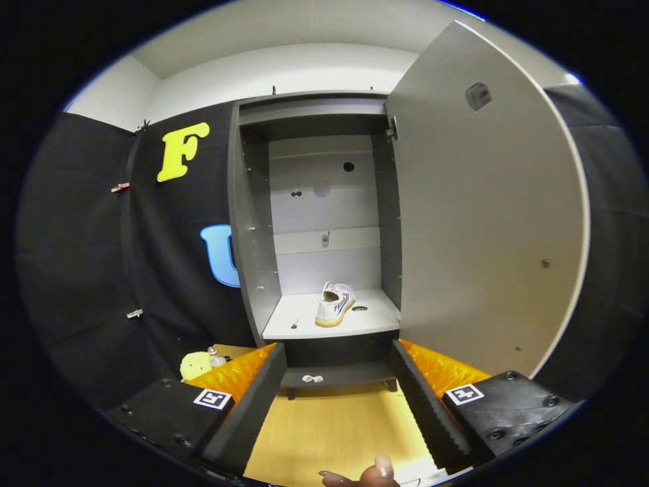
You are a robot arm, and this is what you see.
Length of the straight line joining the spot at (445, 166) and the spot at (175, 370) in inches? 52.9
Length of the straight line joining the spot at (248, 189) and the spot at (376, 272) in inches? 19.9
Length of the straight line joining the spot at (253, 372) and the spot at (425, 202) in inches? 14.1
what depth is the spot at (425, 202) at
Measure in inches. 13.4
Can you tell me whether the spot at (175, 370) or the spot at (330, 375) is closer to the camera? spot at (330, 375)
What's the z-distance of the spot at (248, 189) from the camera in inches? 19.9
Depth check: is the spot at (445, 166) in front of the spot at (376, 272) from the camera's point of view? yes
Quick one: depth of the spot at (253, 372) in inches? 4.0
